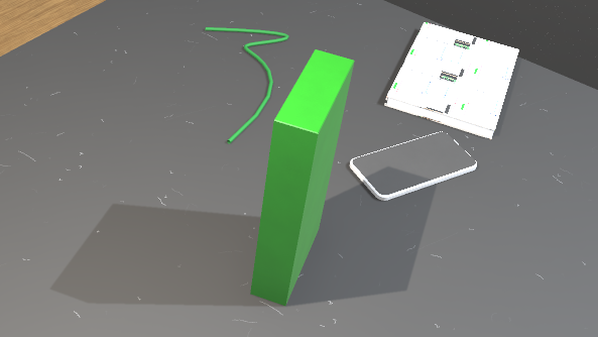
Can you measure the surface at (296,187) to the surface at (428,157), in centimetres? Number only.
33.9
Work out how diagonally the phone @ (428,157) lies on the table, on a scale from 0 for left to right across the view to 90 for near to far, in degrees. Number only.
31
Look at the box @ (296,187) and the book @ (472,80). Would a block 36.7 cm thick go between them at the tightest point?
No.
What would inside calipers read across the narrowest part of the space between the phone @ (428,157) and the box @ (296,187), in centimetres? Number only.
9.1
